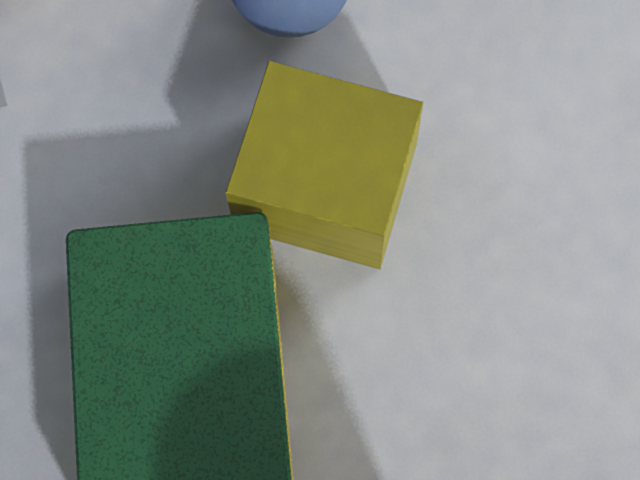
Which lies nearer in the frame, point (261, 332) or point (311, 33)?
point (261, 332)

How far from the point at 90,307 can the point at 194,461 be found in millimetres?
57

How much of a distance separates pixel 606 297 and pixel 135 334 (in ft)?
0.510

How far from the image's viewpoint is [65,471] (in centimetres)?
44.6

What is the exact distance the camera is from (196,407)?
0.414 m

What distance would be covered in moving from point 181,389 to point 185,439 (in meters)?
0.015

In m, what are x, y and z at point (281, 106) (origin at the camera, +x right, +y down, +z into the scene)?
(-0.012, -0.042, 0.437)

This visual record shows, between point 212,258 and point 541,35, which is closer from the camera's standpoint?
point 212,258

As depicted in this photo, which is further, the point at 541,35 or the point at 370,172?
the point at 541,35

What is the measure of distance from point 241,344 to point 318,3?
0.117m

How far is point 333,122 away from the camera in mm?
435

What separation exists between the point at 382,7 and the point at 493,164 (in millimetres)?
69

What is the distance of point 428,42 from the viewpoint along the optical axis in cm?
48.5

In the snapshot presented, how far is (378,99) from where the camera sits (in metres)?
0.437

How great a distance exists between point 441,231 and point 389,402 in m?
0.060

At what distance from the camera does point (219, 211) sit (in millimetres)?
469

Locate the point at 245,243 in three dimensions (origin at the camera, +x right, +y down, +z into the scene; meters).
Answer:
(-0.023, 0.001, 0.428)

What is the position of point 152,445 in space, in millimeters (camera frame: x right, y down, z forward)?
(-49, 61, 411)

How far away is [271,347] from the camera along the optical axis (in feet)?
1.375

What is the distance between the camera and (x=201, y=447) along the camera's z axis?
411 millimetres

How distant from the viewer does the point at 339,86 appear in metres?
0.438
